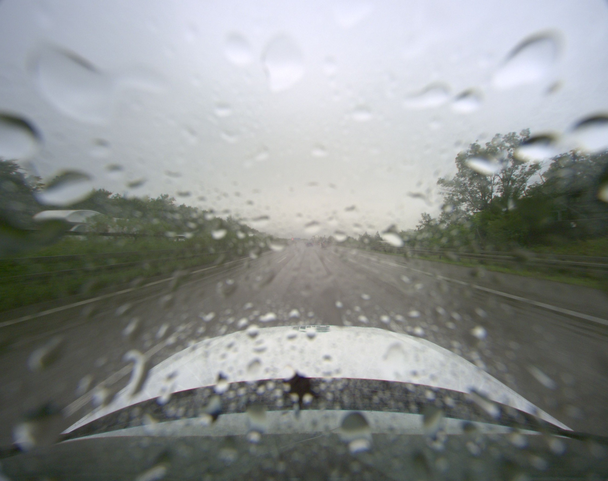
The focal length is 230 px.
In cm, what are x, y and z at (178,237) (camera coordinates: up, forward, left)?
(11, 1534, 876)

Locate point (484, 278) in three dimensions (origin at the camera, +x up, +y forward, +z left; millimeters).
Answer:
(-1483, 8757, -6782)

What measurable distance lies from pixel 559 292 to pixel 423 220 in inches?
1448

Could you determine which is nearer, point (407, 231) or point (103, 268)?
point (103, 268)

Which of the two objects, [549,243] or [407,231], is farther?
[407,231]

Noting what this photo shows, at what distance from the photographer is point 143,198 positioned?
139ft

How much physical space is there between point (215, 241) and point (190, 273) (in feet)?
23.7

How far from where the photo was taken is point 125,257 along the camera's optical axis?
29.6 feet

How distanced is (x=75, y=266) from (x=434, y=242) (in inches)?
1017

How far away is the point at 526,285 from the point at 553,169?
46.1 m

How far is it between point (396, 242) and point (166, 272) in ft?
88.0

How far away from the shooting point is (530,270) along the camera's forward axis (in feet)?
32.4

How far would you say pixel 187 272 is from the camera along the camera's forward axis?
12.3 metres

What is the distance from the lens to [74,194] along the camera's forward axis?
31510 millimetres

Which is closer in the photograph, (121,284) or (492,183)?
(121,284)

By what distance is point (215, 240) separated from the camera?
59.1ft

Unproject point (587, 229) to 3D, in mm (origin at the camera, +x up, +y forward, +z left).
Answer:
(433, 9986, -12258)

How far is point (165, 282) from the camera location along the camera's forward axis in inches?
366

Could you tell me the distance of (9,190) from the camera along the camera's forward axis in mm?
20889

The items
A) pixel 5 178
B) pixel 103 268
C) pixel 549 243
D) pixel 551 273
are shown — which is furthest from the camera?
pixel 5 178

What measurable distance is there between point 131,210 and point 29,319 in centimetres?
4180

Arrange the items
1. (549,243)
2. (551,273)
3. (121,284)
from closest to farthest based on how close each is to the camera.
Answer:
1. (121,284)
2. (551,273)
3. (549,243)

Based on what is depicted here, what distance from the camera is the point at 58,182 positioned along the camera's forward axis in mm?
29525
